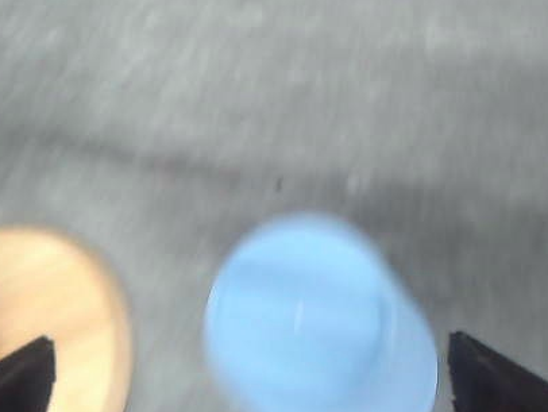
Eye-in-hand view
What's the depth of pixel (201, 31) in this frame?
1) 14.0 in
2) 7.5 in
1
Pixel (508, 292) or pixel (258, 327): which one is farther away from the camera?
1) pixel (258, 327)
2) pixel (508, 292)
2
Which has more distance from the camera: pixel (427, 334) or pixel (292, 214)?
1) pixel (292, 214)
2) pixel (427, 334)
1
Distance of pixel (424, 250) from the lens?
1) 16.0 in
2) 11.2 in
2
